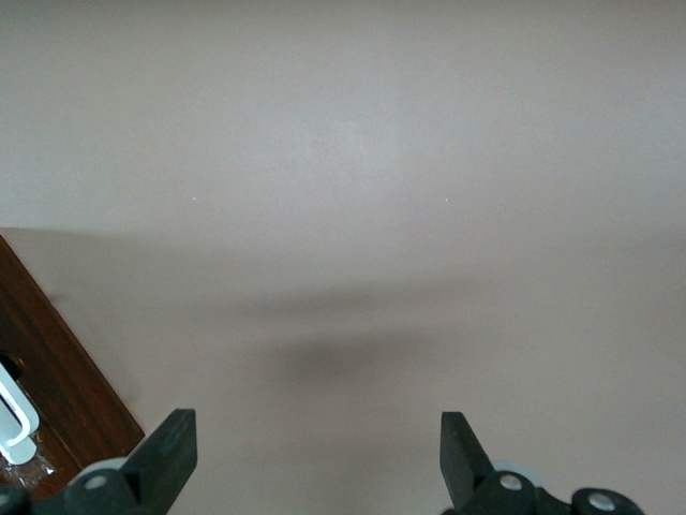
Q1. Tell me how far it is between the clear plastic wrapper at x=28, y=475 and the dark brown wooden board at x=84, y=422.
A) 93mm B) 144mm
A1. A

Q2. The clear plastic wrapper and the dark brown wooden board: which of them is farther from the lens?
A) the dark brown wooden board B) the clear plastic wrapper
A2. A

